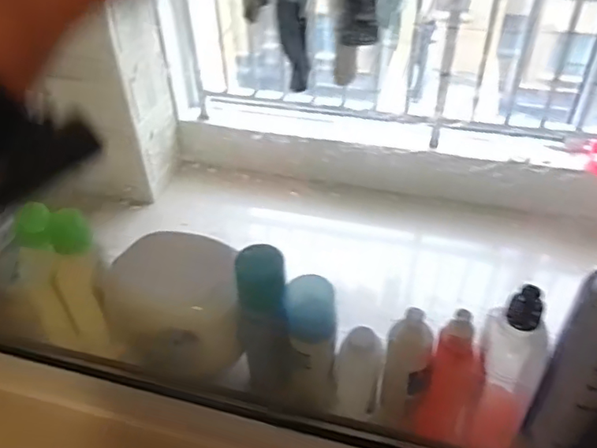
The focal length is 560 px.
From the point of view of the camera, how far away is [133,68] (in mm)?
2100

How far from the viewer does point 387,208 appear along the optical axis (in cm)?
293.2

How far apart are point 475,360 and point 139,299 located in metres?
0.36

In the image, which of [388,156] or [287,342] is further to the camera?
[388,156]

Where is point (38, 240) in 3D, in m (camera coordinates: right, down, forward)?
(-0.284, 0.018, 0.598)

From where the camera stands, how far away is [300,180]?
114.58 inches

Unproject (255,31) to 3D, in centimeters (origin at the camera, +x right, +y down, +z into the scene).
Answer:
(-17.9, -78.7, 228.3)

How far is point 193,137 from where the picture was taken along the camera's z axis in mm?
2588

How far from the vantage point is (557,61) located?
2146 millimetres

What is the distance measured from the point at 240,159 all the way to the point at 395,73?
90.0cm

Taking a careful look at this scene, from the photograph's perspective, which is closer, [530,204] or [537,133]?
[537,133]

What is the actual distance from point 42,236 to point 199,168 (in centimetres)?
212.0

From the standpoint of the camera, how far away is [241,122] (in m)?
2.58

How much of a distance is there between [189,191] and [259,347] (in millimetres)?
2205

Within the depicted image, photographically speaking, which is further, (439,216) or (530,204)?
(439,216)

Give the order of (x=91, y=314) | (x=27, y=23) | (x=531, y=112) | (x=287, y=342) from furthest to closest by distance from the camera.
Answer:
(x=531, y=112), (x=91, y=314), (x=287, y=342), (x=27, y=23)

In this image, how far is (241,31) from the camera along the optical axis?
2.29 m

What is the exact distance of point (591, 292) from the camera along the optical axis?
457 millimetres

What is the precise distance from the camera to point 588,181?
7.736ft

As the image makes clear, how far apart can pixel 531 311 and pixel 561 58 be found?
6.356 ft

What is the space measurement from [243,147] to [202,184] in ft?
0.93

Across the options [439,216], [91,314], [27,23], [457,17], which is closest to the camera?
[27,23]

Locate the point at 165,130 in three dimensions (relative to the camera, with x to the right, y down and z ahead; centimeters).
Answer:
(-58.3, -40.7, 241.9)
